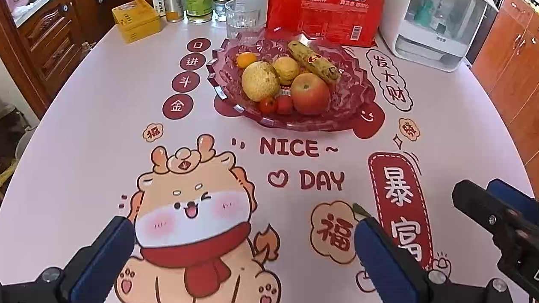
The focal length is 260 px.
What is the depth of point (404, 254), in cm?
7.5
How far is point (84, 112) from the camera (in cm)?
43.8
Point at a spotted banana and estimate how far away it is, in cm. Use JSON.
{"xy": [313, 61], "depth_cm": 41.2}
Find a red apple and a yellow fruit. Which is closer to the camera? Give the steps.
Red apple: at (310, 93), depth ≈ 39.1 cm
Yellow fruit: at (287, 69), depth ≈ 43.8 cm
Compare the depths: 39.1 < 43.8
Closer to the camera: red apple
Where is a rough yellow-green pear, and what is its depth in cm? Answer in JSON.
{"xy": [261, 81], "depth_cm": 39.9}
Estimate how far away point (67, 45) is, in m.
1.242
